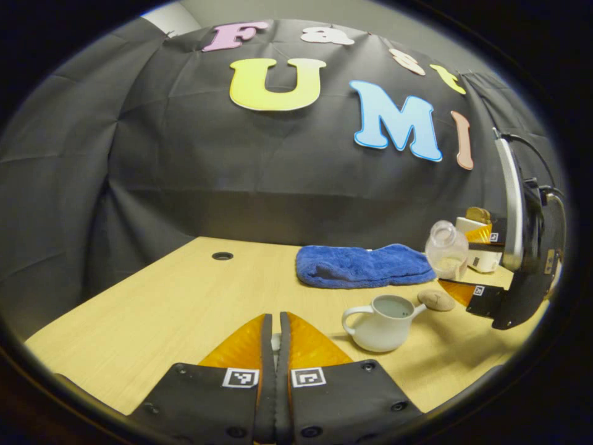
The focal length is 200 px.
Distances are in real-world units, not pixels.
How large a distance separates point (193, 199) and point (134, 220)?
27.3 cm

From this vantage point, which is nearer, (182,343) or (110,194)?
(182,343)

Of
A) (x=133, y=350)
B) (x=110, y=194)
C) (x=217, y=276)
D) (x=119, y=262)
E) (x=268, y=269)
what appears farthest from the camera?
(x=119, y=262)

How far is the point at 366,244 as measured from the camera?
666 millimetres

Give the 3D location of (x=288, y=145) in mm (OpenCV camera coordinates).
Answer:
(-19, -272, 573)

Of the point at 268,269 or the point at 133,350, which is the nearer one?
the point at 133,350

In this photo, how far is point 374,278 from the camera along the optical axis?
39.7cm

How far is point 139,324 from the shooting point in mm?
172

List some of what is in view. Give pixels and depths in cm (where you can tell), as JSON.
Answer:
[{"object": "round cork coaster", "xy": [435, 299]}, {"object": "white teapot lid", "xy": [276, 339]}, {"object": "white box", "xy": [481, 259]}, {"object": "folded blue towel", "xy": [363, 266], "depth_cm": 43.0}, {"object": "bottle", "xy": [446, 250]}]

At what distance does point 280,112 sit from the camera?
1.790 ft

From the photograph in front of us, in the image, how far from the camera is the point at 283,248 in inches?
24.21

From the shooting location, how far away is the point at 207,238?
0.641 m

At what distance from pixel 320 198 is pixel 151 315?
558mm

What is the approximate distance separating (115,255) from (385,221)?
1.071 metres

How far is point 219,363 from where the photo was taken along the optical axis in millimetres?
67

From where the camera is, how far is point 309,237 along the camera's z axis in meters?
0.648

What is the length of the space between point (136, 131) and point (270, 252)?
2.319 feet

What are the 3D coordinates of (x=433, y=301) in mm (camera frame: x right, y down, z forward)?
(285, 176, 298)
